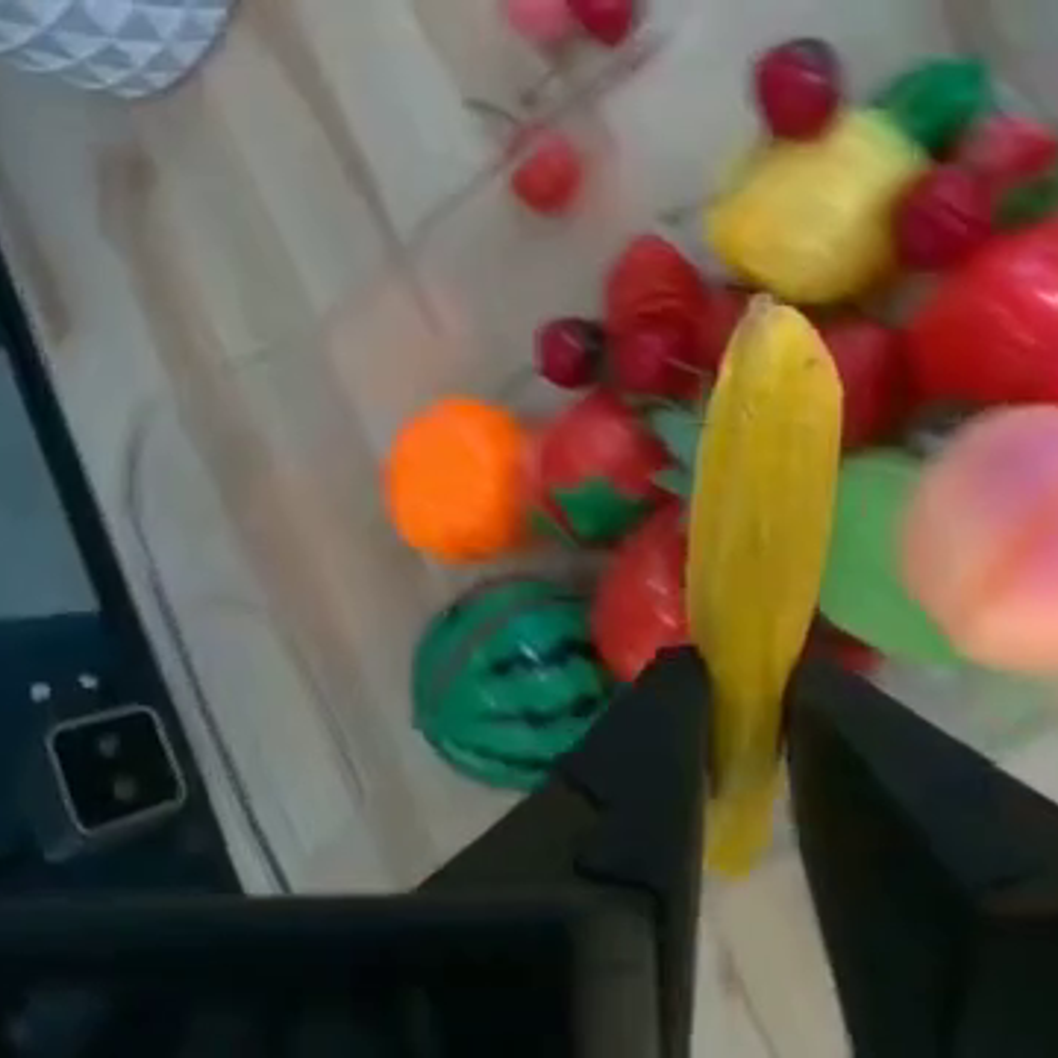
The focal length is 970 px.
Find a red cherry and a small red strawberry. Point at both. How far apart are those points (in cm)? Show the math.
Red cherry: at (545, 180), depth ≈ 29.8 cm
Small red strawberry: at (944, 210), depth ≈ 22.4 cm
Offset in the image plane ≈ 10.9 cm
Depth offset = 29.8 - 22.4 = 7.4 cm
Straight-line distance = √(offset in the image plane² + depth offset²) = √(10.9² + 7.4²) = 13.2 cm
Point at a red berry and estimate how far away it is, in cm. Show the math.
Location: (800, 69)
Edges: (756, 88), (841, 88)
Span in the image = 841 - 756 = 85 px
Physical span ≈ 2.0 cm
Depth = focal length · physical span / span in the image = 970 · 2.0 / 85 = 22.8 cm
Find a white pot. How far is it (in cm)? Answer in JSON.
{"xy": [121, 45], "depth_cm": 35.0}
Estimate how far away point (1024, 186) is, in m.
0.227
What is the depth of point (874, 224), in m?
0.233
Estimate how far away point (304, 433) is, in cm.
35.8
